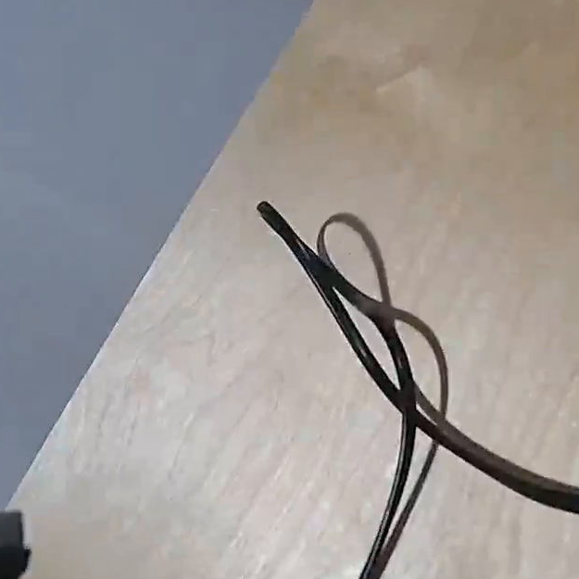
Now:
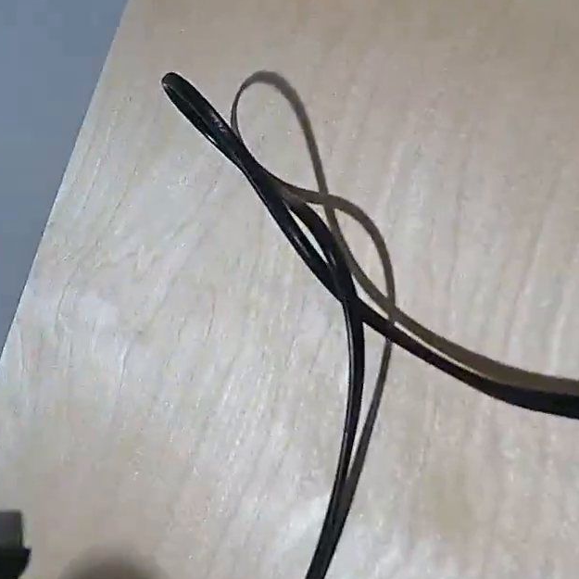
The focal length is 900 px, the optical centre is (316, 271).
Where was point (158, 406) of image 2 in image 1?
[213, 471]
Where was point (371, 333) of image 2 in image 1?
[420, 432]
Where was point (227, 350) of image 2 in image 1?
[286, 430]
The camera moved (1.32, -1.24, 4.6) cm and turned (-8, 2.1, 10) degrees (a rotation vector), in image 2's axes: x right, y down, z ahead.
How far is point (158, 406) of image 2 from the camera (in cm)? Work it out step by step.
Same point in image 1: (213, 471)
Lens distortion: small
Corrected for the turn = (213, 471) rotated by (8, -2.1, -10) degrees = (207, 361)
Shift in x = 207 − 158 = 49 px
Pixels from centre = 207 − 316 = -109 px
Depth = (focal length × move right − pixels from centre × move ahead) / shift = (900 × 1.32 − (-109) × 4.6) / 49 = (1188 − (-501.4)) / 49 = 1689.4 / 49 = 34.5 cm
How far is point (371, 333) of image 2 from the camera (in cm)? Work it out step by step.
Same point in image 1: (420, 432)
Lens distortion: small
Corrected for the turn = (420, 432) rotated by (8, -2.1, -10) degrees = (401, 288)
Shift in y = 288 − 333 = -45 px
Pixels from centre = 288 − 271 = 17 px
Depth = (focal length × move down − pixels from centre × move ahead) / shift = (900 × (-1.24) − 17 × 4.6) / (-45) = (-1116 − 78.2) / (-45) = -1194.2 / (-45) = 26.5 cm
